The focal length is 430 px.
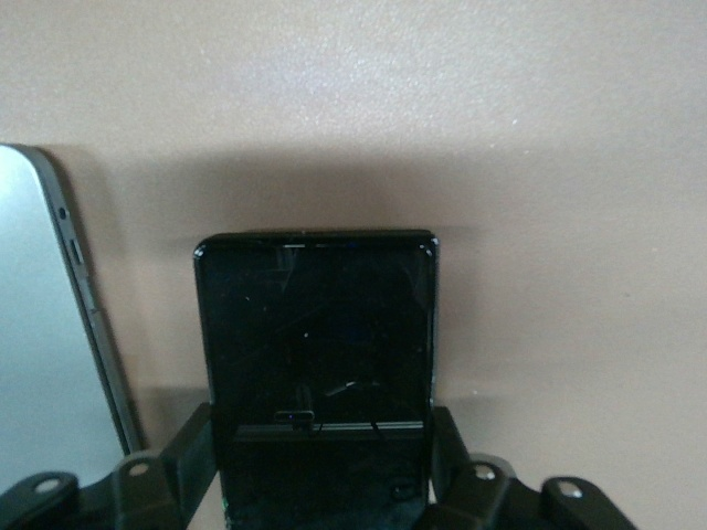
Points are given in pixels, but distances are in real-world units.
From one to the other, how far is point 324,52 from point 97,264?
9.9 cm

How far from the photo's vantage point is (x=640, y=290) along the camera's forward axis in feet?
0.45

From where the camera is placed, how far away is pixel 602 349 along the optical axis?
145 mm

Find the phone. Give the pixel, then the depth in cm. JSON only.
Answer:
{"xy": [315, 331], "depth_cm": 13.3}

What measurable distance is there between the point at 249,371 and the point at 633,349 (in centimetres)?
12.9

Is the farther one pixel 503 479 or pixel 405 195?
pixel 405 195

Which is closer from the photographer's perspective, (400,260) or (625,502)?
(400,260)

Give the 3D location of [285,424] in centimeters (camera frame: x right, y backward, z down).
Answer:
(-2.3, -14.1, 5.2)

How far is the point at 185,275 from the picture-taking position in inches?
5.54

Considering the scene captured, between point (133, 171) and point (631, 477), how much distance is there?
0.21 metres

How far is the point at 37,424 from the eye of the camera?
146mm

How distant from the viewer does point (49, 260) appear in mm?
129

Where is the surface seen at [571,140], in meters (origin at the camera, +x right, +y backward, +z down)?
(0.064, -0.126, -0.037)

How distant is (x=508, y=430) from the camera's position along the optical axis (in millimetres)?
155

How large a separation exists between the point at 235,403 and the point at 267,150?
0.08m

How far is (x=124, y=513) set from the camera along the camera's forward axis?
9.2 cm

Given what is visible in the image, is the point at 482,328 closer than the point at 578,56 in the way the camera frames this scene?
No

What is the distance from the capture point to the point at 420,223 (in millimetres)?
134
